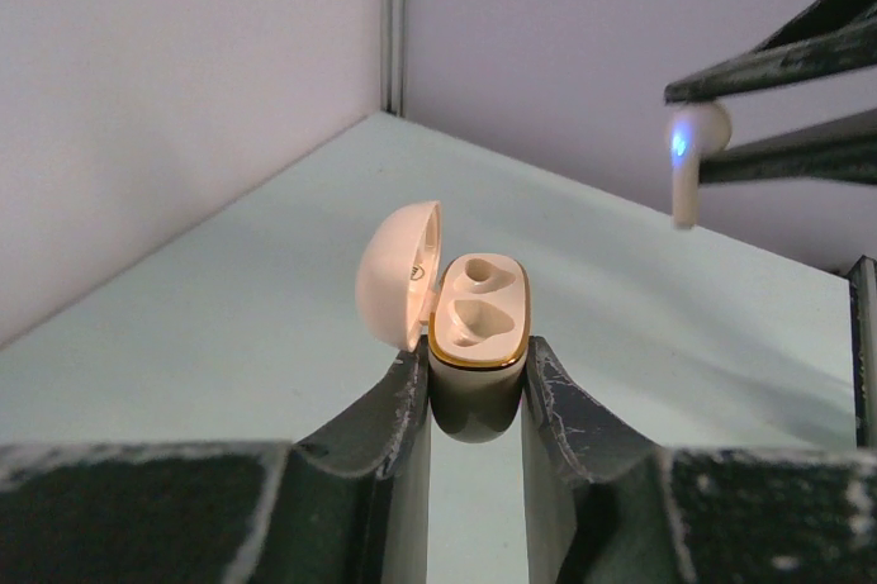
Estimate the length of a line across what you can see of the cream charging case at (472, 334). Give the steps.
Physical size ≈ 5.1 cm
Opposite edges: (387, 218), (519, 398)
Size in the image = √((519 - 387)² + (398 - 218)²) = 223 px
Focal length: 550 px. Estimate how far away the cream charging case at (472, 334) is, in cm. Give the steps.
Depth = focal length · physical size / size in the image = 550 · 5.1 / 223 = 12.6 cm
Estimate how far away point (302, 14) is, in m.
0.649
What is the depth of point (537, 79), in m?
0.774
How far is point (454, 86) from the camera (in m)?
0.838
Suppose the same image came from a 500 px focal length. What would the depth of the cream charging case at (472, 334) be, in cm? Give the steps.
Depth = focal length · physical size / size in the image = 500 · 5.1 / 223 = 11.4 cm
